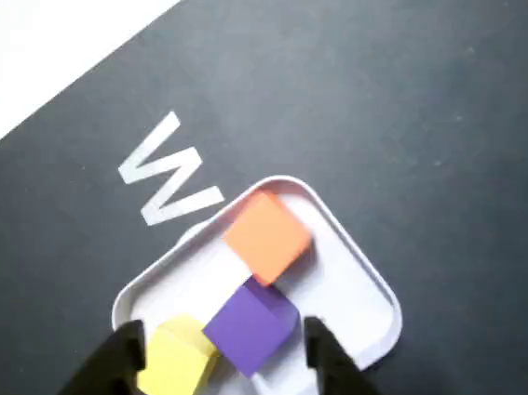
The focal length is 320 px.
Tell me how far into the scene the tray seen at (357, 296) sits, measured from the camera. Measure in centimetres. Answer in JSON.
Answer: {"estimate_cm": 13.9}
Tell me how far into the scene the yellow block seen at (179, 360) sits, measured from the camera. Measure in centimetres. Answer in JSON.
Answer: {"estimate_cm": 12.2}
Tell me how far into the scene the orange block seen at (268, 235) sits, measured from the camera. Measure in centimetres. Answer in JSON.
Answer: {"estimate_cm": 12.2}
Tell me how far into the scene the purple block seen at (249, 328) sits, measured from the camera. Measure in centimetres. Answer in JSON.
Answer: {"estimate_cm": 11.8}
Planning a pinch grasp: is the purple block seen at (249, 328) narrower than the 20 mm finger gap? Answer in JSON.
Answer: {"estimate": false}
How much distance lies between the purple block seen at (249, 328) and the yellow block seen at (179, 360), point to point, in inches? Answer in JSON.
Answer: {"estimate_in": 1.2}
